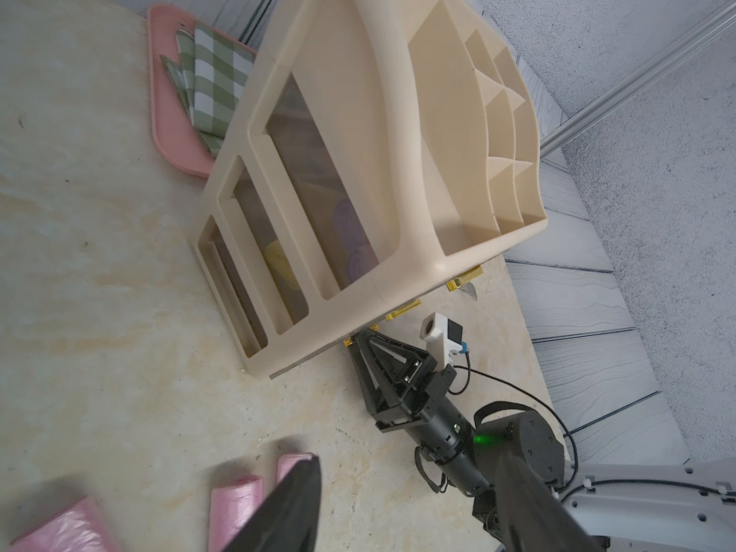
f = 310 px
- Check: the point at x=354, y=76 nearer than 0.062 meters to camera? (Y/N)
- N
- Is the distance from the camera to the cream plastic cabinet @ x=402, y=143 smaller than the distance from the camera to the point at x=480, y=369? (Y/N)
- Y
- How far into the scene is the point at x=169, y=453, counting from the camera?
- Roughly 0.259 meters.
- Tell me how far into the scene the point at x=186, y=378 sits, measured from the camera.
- 0.286 meters.
